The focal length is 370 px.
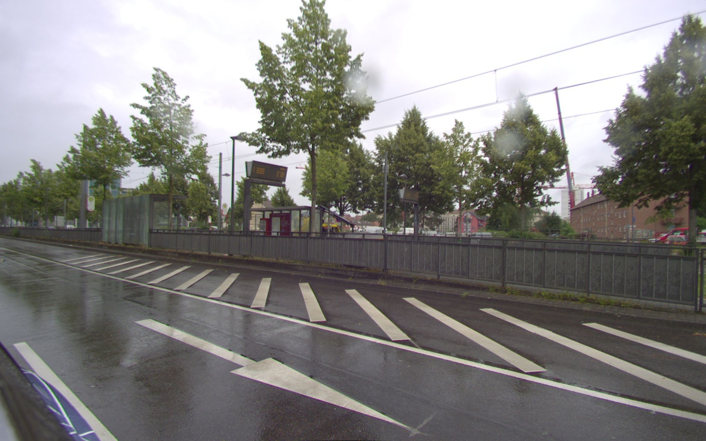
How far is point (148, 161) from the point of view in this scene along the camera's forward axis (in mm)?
16999

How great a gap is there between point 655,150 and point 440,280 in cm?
2359

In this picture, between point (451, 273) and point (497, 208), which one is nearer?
point (451, 273)

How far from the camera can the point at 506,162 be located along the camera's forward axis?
28307 millimetres

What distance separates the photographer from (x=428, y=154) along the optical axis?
107 feet

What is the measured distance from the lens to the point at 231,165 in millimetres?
13852

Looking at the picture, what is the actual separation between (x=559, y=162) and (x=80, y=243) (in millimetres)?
36631

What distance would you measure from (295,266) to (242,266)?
2499 mm

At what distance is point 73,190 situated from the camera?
1205 inches

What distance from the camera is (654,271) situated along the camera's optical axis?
19.2ft

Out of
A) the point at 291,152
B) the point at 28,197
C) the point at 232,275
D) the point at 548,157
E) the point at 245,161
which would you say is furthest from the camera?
the point at 28,197

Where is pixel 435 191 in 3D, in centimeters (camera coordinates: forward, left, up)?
(3207, -766, 236)

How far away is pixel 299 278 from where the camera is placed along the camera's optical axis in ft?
32.9

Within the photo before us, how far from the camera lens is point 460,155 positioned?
1970 cm

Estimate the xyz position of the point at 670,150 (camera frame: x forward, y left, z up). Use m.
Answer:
(21.17, -18.62, 3.85)

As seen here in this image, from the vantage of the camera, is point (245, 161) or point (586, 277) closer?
point (586, 277)

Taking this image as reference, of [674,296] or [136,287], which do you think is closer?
[674,296]

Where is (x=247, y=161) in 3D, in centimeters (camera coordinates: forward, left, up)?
(1332, 363, 202)

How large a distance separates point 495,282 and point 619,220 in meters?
85.1

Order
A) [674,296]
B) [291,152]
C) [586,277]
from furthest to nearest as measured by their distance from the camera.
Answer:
[291,152] > [586,277] > [674,296]

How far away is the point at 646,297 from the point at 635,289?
185 millimetres

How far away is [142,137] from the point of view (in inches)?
639

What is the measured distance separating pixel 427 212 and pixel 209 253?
27.8 metres
